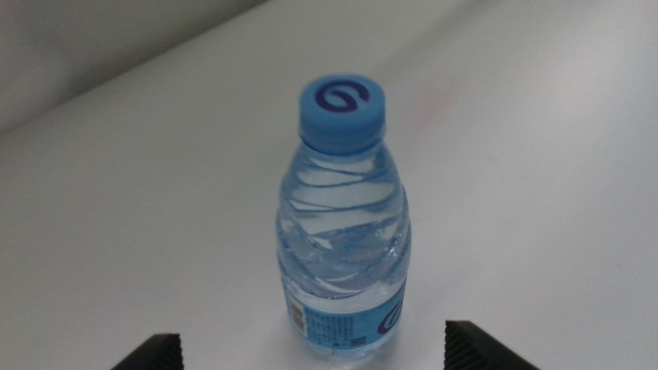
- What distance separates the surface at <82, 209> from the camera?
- 33.0cm.
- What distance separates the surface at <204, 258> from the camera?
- 29.8cm.
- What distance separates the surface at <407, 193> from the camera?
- 32.0cm.
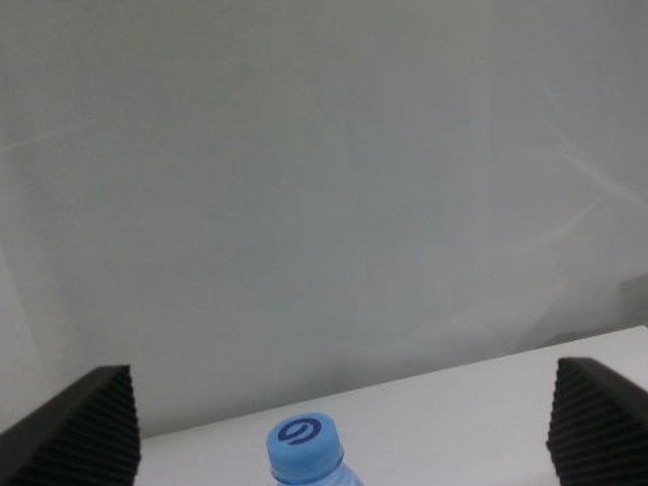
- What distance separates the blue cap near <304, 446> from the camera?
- 26.0cm.
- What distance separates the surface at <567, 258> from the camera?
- 62.3cm.
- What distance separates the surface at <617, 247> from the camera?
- 62.6cm.
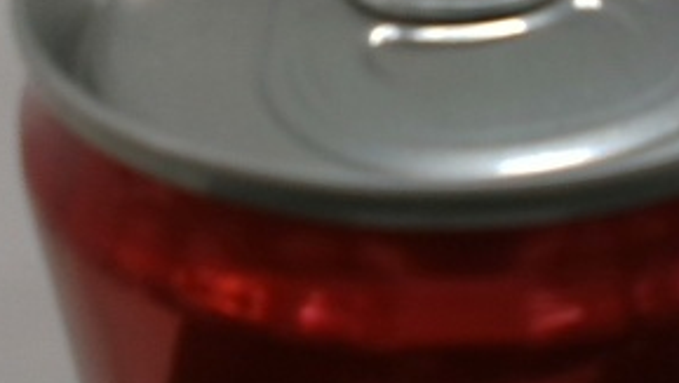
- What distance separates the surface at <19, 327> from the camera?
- 32.7cm.
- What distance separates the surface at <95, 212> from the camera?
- 29.4cm.
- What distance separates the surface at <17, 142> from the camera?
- 29.0cm.
